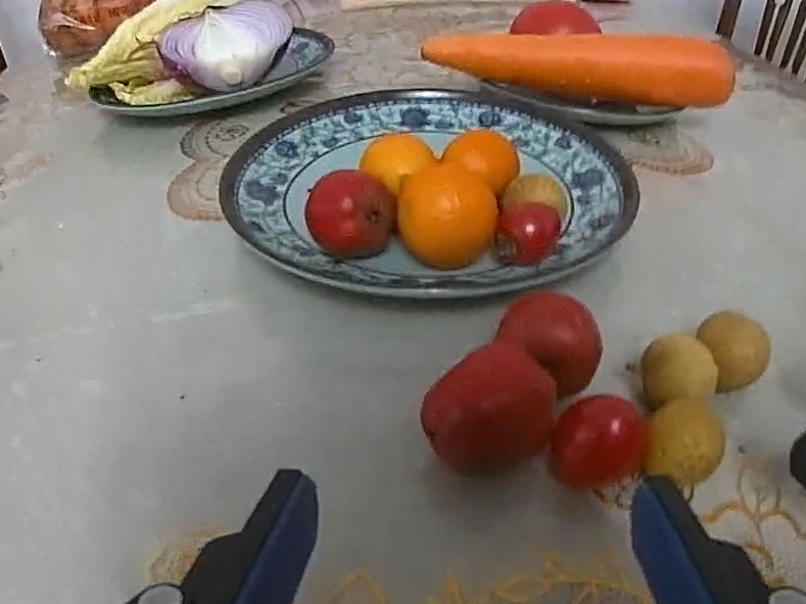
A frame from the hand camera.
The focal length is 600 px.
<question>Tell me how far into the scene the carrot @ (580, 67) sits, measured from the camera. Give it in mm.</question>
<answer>312 mm</answer>
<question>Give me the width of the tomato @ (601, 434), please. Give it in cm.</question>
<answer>2.4 cm</answer>
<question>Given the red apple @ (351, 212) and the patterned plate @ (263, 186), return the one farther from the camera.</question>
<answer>The patterned plate</answer>
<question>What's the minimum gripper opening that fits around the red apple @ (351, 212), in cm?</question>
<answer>3.2 cm</answer>
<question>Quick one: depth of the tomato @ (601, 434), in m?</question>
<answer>0.145 m</answer>
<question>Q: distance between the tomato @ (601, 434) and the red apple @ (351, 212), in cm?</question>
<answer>11.2 cm</answer>
